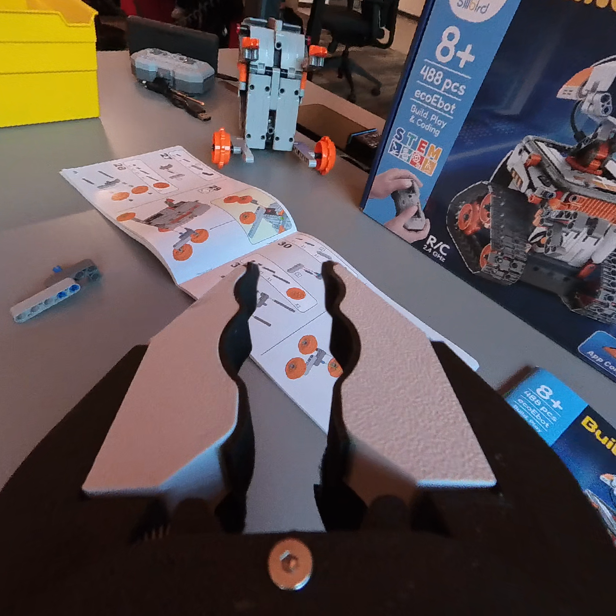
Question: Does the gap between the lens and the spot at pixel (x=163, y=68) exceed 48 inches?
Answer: no

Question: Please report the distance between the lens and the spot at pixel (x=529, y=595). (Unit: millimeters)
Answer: 49 millimeters

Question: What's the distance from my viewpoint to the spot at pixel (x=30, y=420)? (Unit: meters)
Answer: 0.188 meters

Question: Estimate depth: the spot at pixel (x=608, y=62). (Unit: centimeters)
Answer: 21.8 centimeters

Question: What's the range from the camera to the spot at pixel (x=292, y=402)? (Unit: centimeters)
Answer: 22.5 centimeters

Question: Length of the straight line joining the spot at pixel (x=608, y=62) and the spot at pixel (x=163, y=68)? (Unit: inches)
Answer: 19.2 inches

